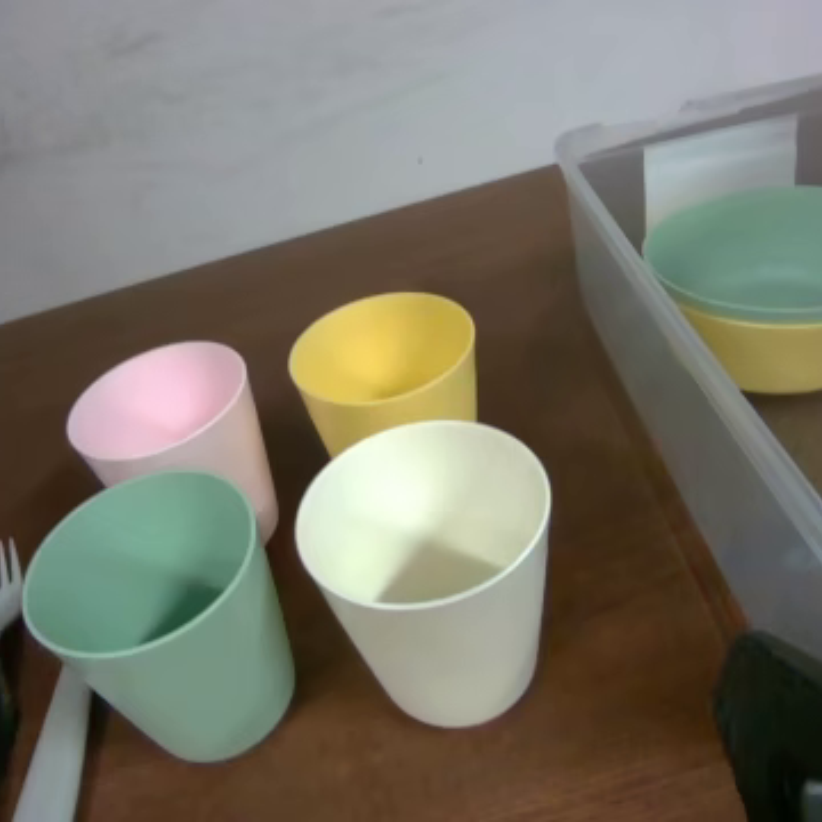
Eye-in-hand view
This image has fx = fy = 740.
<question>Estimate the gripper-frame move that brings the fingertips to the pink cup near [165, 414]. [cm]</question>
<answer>9.6 centimetres to the left; 7.8 centimetres down; 23.4 centimetres forward.</answer>
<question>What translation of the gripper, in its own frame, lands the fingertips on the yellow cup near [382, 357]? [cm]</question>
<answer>0.4 centimetres to the right; 5.3 centimetres down; 24.3 centimetres forward.</answer>
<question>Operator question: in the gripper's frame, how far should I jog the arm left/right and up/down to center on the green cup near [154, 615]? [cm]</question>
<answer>8.6 centimetres to the left; 12.7 centimetres down.</answer>
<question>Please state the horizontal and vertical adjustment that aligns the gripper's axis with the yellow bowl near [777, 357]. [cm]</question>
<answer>17.9 centimetres to the right; 5.0 centimetres down.</answer>
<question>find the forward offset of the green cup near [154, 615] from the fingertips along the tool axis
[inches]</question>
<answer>6.1 inches.</answer>
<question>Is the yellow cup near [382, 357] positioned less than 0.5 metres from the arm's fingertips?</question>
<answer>Yes.</answer>
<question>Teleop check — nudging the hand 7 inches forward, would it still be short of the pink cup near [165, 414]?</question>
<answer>Yes.</answer>
